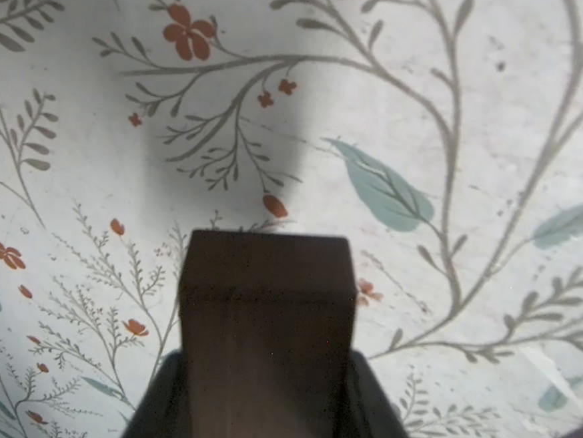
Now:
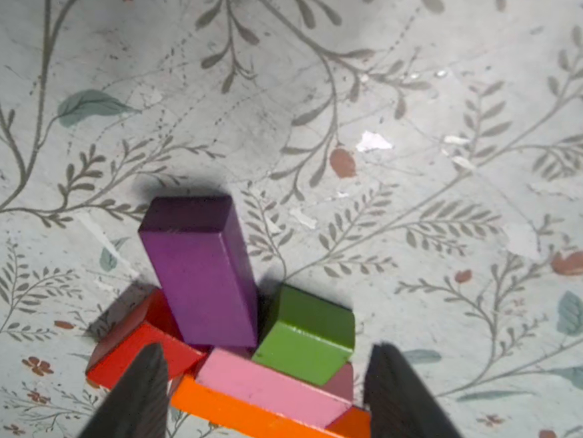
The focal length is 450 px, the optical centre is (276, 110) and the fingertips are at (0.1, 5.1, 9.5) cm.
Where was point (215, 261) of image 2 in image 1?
out of view
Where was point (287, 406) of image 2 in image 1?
out of view
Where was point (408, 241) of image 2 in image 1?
out of view
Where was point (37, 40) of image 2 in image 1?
[532, 149]
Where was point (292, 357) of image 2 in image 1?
out of view
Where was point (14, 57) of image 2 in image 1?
[487, 174]
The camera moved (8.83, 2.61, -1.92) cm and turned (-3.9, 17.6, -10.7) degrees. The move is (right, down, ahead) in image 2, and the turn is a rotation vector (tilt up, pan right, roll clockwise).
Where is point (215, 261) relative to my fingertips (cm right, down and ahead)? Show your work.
Match in image 1: out of view, so can't triangulate
Depth ≈ 14.4 cm
Right of the camera ≈ -2.0 cm
Down from the camera ≈ 4.5 cm
Offset = (right, down, depth) − fingertips = (-2.0, 4.5, 14.4) − (0.1, 5.1, 9.5) = (-2.1, -0.6, 4.9) cm
Between the fingers? no
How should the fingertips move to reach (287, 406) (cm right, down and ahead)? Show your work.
Match in image 1: out of view, so can't triangulate
Depth ≈ 19.0 cm
Right of the camera ≈ 0.5 cm
Down from the camera ≈ 11.7 cm
Offset = (right, down, depth) − fingertips = (0.5, 11.7, 19.0) − (0.1, 5.1, 9.5) = (0.4, 6.6, 9.5) cm
Between the fingers? no
